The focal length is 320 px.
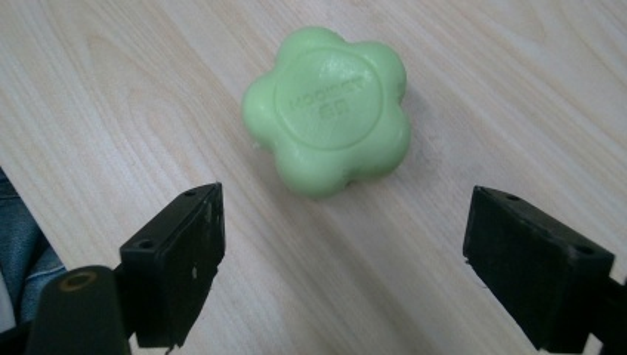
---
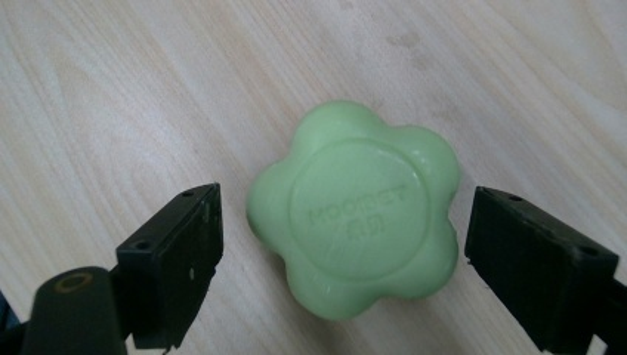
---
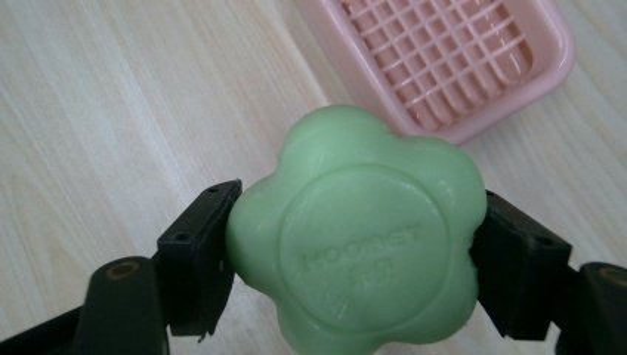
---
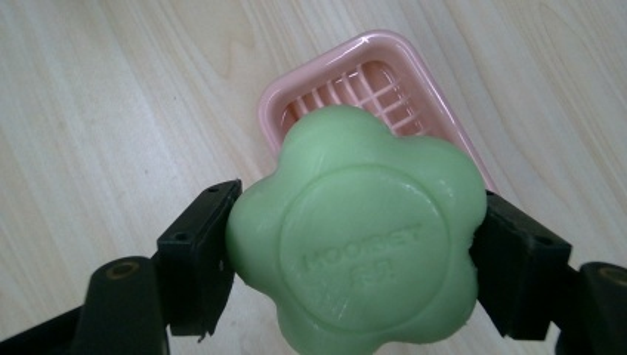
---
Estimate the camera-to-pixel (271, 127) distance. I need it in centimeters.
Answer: 15.5
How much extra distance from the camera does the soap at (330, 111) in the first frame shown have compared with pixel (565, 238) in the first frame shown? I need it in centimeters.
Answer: 4.9
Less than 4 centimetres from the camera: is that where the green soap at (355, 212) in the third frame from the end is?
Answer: No
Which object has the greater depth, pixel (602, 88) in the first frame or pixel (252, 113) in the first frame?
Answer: pixel (602, 88) in the first frame
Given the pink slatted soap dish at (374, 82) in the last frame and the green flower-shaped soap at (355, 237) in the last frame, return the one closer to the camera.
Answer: green flower-shaped soap
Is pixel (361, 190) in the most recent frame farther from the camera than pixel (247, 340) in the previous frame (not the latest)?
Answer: No
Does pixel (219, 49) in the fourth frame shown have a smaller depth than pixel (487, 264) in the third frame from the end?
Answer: No
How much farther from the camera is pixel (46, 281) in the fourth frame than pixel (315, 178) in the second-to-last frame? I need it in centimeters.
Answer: 12.3
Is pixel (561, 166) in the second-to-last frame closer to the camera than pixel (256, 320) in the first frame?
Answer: No
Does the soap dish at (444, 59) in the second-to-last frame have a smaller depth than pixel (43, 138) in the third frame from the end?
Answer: No
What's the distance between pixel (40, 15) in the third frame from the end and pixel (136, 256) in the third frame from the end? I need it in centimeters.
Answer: 13.3
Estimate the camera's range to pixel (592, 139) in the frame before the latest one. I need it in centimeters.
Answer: 16.2
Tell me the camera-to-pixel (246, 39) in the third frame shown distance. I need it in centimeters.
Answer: 16.9
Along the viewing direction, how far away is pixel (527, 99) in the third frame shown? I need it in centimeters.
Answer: 13.4
